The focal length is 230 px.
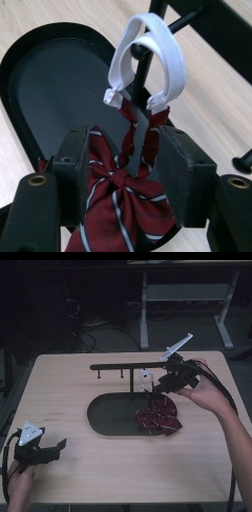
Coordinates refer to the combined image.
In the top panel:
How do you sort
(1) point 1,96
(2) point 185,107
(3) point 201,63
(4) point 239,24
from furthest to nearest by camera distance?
(3) point 201,63 → (2) point 185,107 → (1) point 1,96 → (4) point 239,24

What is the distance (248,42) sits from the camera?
10.8 cm

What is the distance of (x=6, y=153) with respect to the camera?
266mm

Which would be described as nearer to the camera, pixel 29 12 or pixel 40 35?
pixel 40 35

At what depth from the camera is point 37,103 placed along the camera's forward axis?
0.29 metres

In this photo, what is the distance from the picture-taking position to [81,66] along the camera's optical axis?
1.025 feet

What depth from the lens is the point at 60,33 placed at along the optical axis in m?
0.32

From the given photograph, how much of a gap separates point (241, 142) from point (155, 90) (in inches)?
4.81

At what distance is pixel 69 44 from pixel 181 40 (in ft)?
0.53

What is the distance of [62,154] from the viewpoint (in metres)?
0.07

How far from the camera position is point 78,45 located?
32.3cm

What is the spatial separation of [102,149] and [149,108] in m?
0.12

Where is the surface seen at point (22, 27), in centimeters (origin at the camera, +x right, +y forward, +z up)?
(-15.8, 33.3, 15.1)

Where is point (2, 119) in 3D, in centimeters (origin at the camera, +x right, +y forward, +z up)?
(-16.0, 28.1, 0.9)

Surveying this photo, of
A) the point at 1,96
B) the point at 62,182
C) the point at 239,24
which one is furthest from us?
the point at 1,96

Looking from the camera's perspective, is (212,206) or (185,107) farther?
(185,107)

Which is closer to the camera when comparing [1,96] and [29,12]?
[1,96]

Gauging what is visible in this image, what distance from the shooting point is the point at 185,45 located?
0.34 m

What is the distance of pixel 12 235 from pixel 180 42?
1.132ft

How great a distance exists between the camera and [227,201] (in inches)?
2.53

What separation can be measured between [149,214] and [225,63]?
0.24 meters

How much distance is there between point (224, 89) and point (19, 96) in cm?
27.4

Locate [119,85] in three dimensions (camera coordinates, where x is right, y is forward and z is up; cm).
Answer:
(-0.5, 14.7, 2.6)
